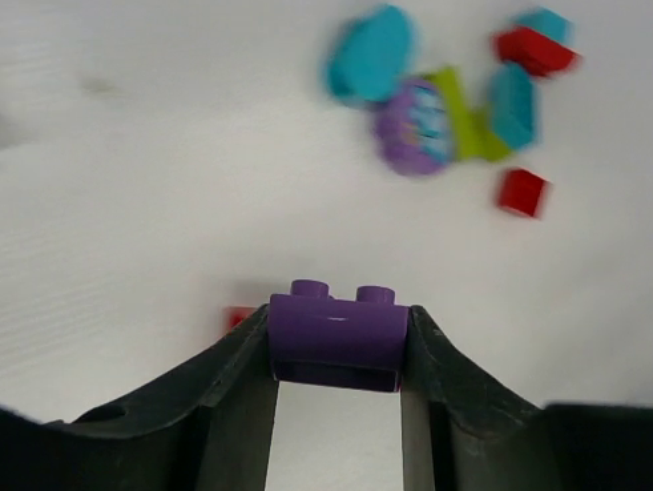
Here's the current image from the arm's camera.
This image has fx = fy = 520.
Q1. How far does the spot at pixel (291, 240) lie from the point of view of this shot? A rough figure will do.
A1. 342 mm.

Q2. How far does the spot at pixel (28, 379) lie from the point of view of this shot? A rough figure will do.
A2. 285 mm.

Q3. How far does the spot at pixel (262, 172) lie from the point of view of this shot? A rough figure will do.
A3. 328 mm.

